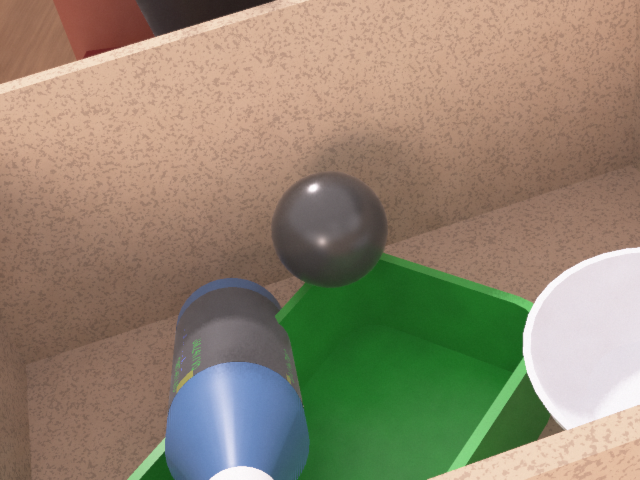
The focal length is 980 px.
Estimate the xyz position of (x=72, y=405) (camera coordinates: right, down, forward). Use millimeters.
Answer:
(-135, 90, 531)

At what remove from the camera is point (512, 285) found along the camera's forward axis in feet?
1.763

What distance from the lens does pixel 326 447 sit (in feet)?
1.555

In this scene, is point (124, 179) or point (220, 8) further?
point (220, 8)

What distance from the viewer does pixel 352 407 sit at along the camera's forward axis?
0.490 metres

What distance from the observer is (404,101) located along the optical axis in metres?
0.523

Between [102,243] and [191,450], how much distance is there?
18.9 centimetres

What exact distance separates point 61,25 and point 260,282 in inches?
43.60

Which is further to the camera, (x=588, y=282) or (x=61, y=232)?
(x=61, y=232)

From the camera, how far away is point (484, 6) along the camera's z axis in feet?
1.645

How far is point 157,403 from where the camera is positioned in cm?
52.0

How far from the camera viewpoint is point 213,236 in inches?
21.37

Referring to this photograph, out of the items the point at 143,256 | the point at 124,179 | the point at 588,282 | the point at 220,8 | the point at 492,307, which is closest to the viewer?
the point at 588,282

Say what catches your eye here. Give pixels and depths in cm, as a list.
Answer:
- ball (329, 229): 44.6 cm

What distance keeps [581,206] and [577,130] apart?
0.045 m

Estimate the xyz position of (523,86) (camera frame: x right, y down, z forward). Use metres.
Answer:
(0.112, -0.085, 0.538)

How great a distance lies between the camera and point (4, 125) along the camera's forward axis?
469 millimetres

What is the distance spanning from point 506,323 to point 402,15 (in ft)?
0.533
